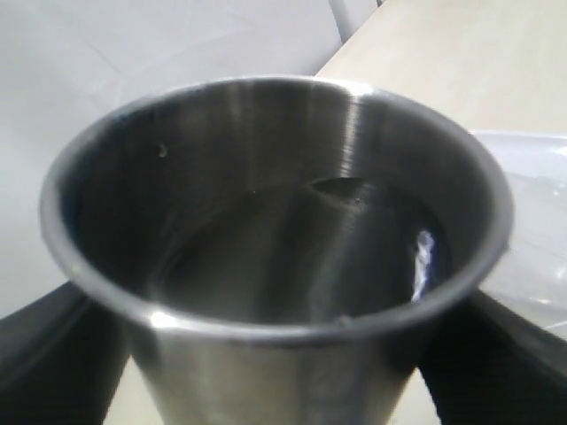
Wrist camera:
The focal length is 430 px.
Guess how far the steel cup at x=267, y=177 is from the lens. Tell me briefly. Somewhere near 14.7 centimeters.
Give an estimate of the distance between pixel x=459, y=357 and pixel x=271, y=258. Tell me briefly. 7.3 centimeters or so.
i need the depth for pixel x=484, y=325
Tell me briefly. Looks like 8.4 centimeters.
I'm trying to figure out if pixel x=539, y=261 or pixel x=271, y=258 is closer to the camera. Which? Tell me briefly. Pixel x=271, y=258 is nearer.
which of pixel x=150, y=220 and pixel x=459, y=357 does the camera see from farther away
Tell me briefly. I think pixel x=150, y=220.
Depth check: which is nearer the camera, pixel x=112, y=81 or pixel x=337, y=189? Tell me briefly. The nearer one is pixel x=337, y=189.
